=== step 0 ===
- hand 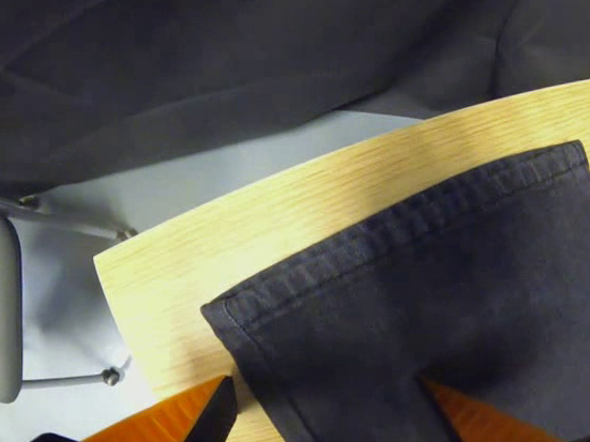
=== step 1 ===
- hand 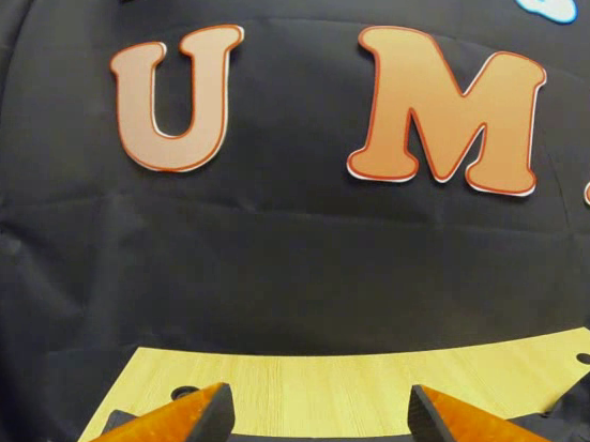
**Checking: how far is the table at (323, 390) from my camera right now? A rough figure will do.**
53 centimeters

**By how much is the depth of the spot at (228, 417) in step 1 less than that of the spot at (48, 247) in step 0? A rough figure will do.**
93 centimeters

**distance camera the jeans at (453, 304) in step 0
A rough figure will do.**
15 centimeters

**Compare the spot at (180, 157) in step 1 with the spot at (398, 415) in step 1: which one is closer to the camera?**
the spot at (398, 415) in step 1

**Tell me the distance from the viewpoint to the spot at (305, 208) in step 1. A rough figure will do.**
58 centimeters

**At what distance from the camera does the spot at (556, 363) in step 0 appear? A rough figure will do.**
13 centimeters

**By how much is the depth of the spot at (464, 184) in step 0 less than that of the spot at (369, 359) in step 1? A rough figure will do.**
47 centimeters

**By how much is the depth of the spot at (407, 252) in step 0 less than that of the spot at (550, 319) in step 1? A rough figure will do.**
46 centimeters

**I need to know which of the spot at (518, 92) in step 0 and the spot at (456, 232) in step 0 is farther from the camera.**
the spot at (518, 92) in step 0

